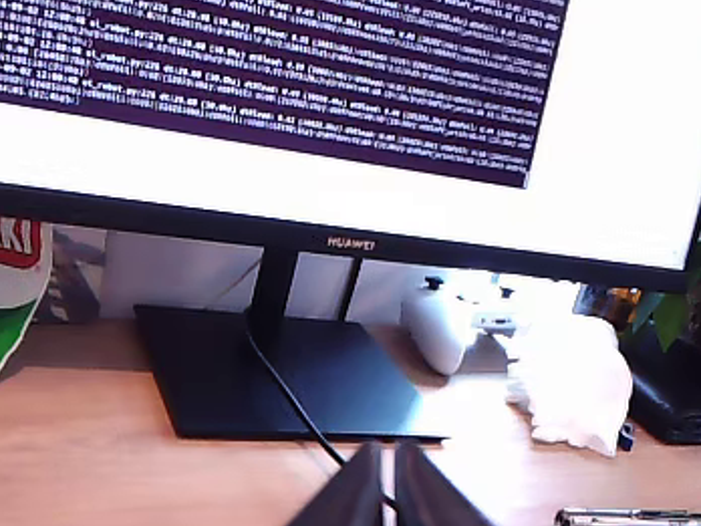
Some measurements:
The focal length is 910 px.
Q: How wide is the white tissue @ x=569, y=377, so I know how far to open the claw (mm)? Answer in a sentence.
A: A grasp on the white tissue @ x=569, y=377 requires a jaw opening of about 90 mm.
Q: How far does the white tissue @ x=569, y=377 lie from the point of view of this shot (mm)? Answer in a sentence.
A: Looking through the camera, the white tissue @ x=569, y=377 is about 675 mm away.
